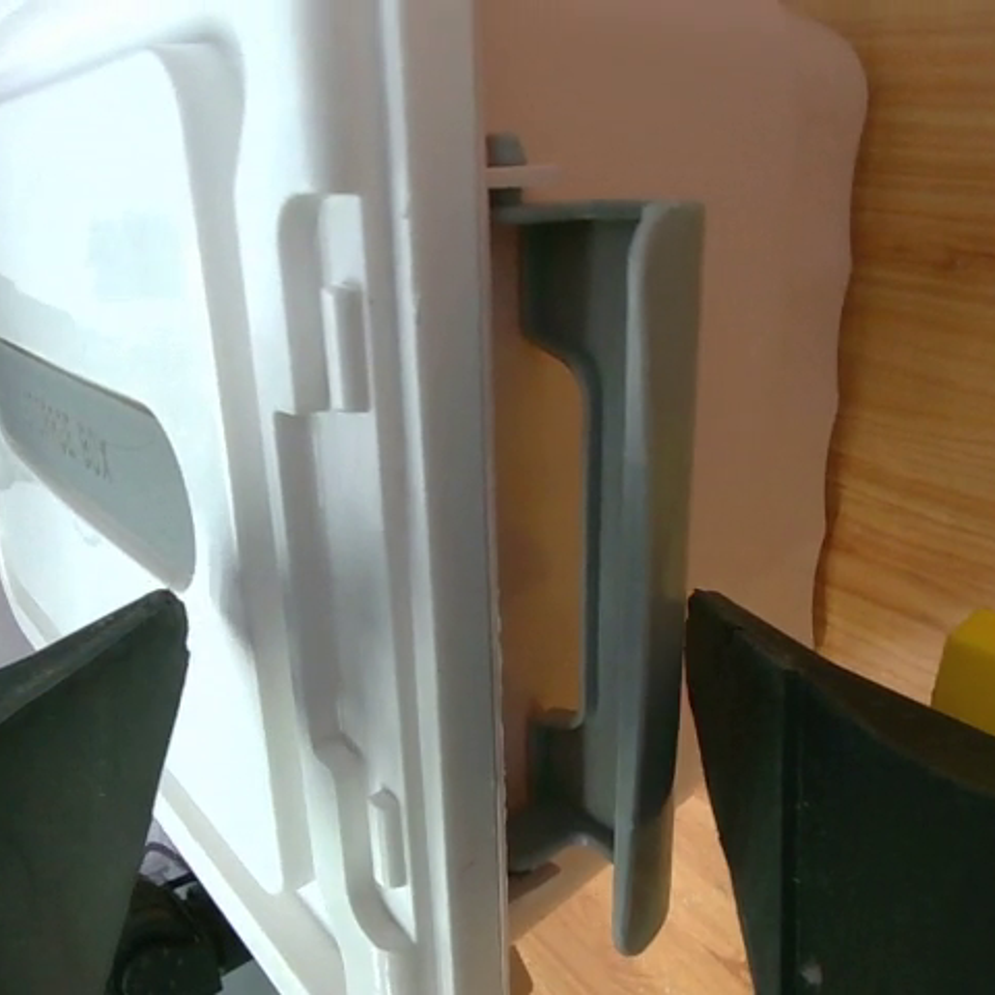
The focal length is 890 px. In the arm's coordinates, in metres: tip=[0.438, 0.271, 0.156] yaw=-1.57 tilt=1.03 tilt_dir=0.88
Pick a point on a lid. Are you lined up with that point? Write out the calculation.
Lid: at (195, 160)
Going straight down, the gripper lands at: (435, 609)
Gap right in the picture ≈ -0.010 m
Gap up in the picture ≈ 0.070 m
Picture right, in the arm's axes = (cos(yaw), sin(yaw)) = (cos(-1.57), sin(-1.57)) = (0.001, -1.000)
Picture up, in the arm's axes = (-sin(yaw), cos(yaw)) = (1.000, 0.001)
Move = gap right × picture right + gap up × picture up = -0.010 × (0.001, -1.000) + 0.070 × (1.000, 0.001) = (0.070, 0.010) m
Goal = tip + move = (0.438, 0.271) + (0.070, 0.010) = (0.508, 0.281) m
Distance to move = √(0.070² + 0.010²) = 0.071 m
Lined up (within 0.02 m)? 0.071 ≥ 0.02, so no
